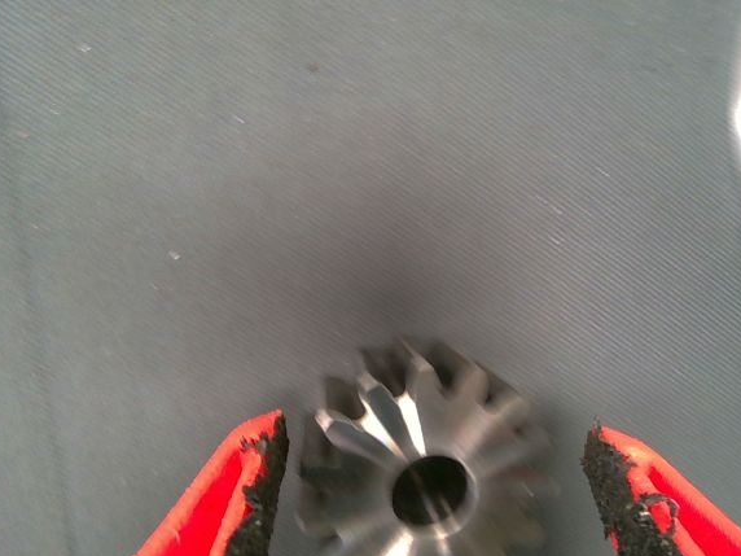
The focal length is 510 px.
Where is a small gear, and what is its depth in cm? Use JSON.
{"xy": [421, 482], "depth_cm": 8.9}
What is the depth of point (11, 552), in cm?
11.7
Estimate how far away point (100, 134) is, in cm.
10.8
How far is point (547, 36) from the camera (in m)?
0.121
